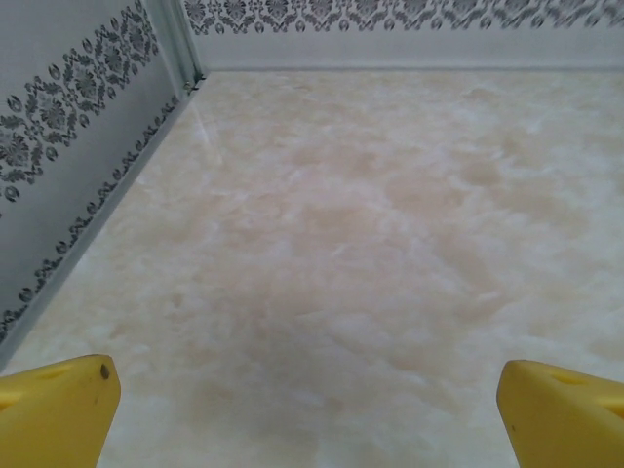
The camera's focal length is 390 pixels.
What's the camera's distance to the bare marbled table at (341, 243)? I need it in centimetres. 32.6 centimetres.
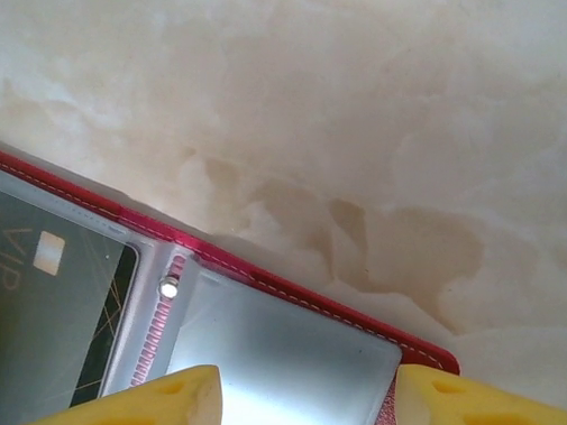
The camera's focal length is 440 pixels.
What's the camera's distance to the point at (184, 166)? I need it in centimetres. 12.5 centimetres.
